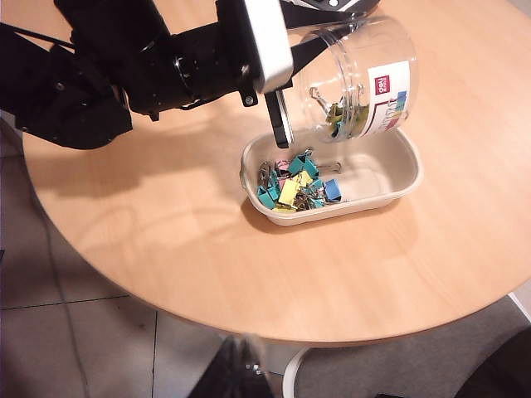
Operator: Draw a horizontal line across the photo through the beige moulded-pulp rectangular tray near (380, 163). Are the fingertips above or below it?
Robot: below
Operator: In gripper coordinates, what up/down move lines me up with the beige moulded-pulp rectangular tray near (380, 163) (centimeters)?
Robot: down 12.1 centimetres
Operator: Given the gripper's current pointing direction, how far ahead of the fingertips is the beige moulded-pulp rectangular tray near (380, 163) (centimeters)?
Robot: 34.9 centimetres
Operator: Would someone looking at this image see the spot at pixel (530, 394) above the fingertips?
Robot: no
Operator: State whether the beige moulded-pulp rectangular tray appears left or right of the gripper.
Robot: right
